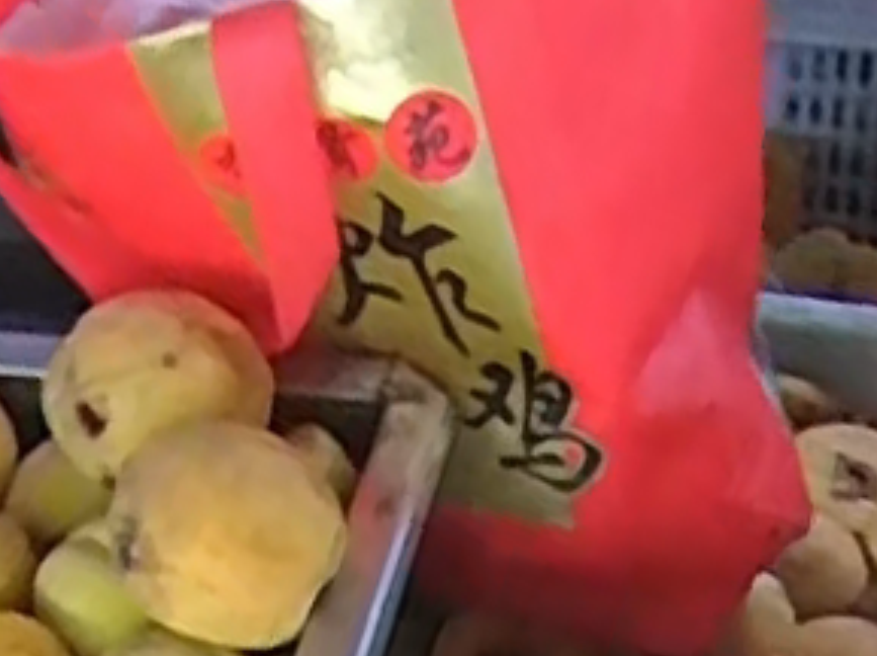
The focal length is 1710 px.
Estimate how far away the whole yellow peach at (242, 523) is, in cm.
53.6
